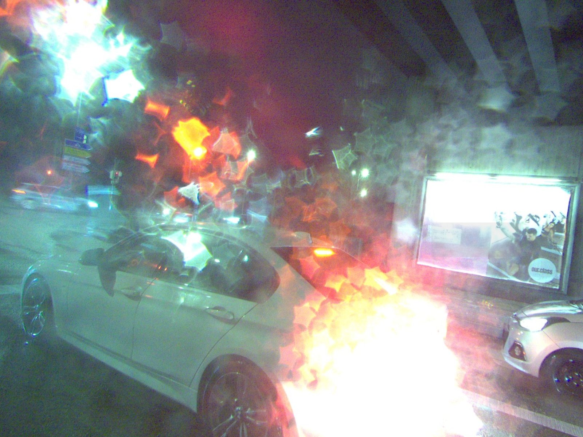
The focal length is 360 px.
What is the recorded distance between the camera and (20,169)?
161 ft

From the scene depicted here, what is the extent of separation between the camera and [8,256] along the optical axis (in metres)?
8.07

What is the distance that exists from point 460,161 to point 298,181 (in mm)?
19139

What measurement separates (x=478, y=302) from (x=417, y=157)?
4.52 m

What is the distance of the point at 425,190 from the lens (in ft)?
34.6

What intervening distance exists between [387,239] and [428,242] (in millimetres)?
3122

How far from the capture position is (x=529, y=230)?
9.03 metres

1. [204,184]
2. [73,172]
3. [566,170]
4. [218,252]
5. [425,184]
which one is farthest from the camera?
[73,172]

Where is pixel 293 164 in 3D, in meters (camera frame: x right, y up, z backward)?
(0.24, 4.12, -28.96)

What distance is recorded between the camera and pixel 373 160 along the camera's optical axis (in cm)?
3665

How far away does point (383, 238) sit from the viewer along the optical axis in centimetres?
1367

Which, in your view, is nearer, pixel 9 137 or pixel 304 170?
pixel 304 170

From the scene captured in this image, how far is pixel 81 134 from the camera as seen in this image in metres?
25.8

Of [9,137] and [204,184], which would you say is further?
[9,137]

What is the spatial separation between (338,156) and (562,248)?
101ft

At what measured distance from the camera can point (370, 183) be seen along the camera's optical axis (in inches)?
1428

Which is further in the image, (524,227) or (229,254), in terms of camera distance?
(524,227)

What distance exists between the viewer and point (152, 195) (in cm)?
5125

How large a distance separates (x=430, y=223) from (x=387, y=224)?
415 centimetres

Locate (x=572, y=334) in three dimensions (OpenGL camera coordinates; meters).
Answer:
(3.11, -1.23, -3.74)

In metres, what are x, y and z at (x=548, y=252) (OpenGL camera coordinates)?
(6.60, -0.83, -8.77)

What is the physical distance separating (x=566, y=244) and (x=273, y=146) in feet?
75.3

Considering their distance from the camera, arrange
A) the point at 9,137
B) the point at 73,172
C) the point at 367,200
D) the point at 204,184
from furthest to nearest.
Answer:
the point at 9,137 → the point at 73,172 → the point at 367,200 → the point at 204,184
